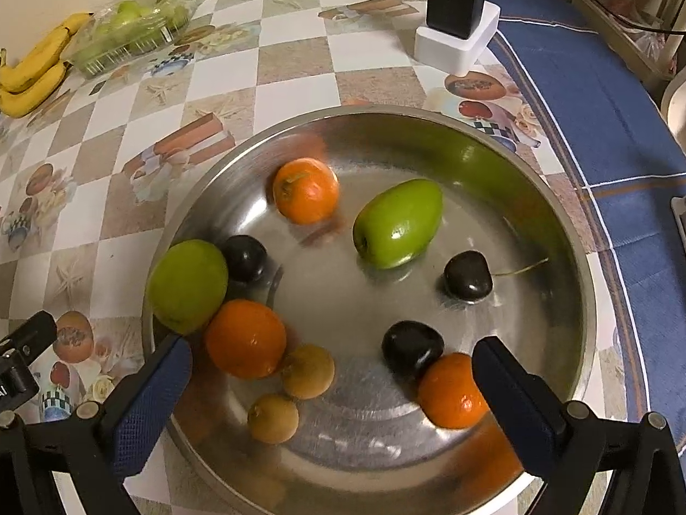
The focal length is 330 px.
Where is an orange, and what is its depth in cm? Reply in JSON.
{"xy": [244, 339], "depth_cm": 14.6}
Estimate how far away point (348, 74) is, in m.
0.250
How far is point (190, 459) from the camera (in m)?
0.125
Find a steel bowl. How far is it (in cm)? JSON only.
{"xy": [365, 472], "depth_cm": 14.3}
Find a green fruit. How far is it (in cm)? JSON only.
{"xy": [395, 226], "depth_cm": 15.8}
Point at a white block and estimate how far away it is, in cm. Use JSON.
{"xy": [453, 54], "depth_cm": 22.4}
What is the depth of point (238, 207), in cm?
19.7
